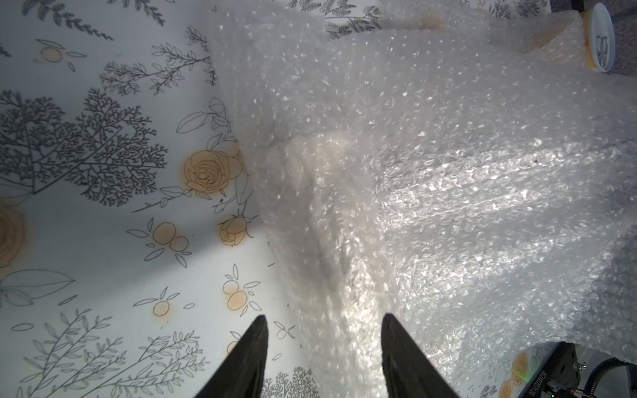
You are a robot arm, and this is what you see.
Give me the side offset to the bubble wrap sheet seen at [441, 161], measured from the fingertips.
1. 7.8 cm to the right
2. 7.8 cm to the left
1
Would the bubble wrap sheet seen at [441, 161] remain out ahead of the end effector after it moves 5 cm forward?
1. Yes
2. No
1
